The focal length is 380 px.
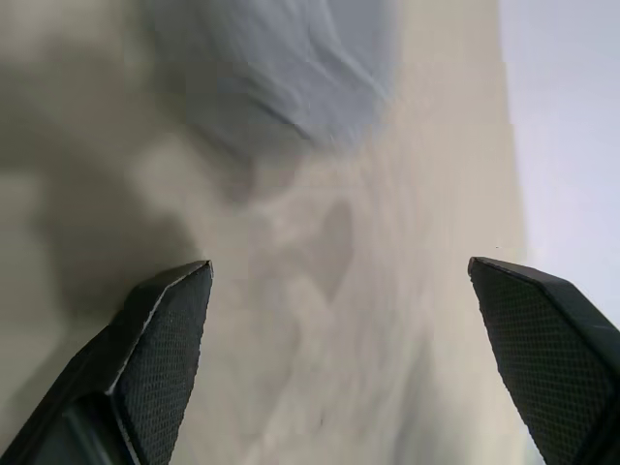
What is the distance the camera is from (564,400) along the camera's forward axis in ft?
0.22

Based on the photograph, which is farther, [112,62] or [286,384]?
[286,384]

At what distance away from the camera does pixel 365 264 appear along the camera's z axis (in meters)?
0.18

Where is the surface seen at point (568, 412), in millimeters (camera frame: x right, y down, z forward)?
(44, 31, 65)

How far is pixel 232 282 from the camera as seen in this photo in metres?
0.11

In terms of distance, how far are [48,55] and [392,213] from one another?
0.17 m

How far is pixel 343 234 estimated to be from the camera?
0.551ft

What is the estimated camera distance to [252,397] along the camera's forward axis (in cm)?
11.9

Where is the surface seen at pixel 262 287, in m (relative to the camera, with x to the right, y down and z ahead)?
(-0.017, 0.017, 0.125)

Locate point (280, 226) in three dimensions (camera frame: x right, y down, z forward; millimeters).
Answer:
(-11, -3, 133)

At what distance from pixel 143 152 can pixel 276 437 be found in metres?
0.10

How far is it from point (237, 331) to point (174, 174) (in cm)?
5.0

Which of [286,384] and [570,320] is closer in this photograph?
[570,320]

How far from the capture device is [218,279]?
0.360ft

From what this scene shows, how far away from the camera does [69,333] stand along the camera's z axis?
81mm

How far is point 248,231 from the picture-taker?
0.12 meters

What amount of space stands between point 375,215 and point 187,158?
0.11 meters

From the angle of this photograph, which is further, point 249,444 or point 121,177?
point 249,444

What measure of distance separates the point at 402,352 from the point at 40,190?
0.621 feet

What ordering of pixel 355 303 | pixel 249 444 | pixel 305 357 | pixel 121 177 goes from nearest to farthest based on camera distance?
pixel 121 177 < pixel 249 444 < pixel 305 357 < pixel 355 303

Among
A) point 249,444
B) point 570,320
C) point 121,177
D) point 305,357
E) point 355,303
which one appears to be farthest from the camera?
point 355,303

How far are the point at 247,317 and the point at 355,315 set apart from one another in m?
0.07

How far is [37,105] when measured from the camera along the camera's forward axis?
7.4 centimetres
